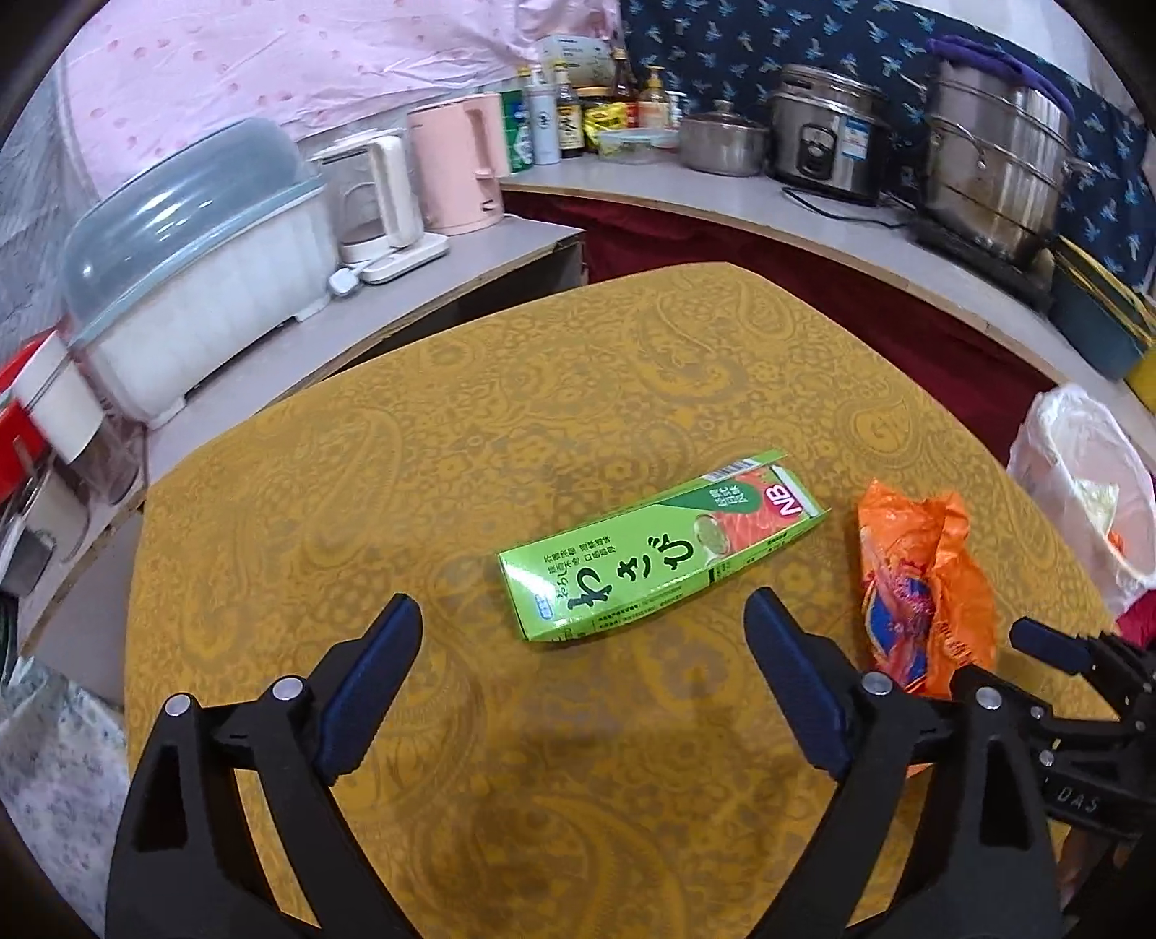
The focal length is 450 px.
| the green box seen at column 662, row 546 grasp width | 1.9 in. |
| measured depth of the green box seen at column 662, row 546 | 7.6 in. |
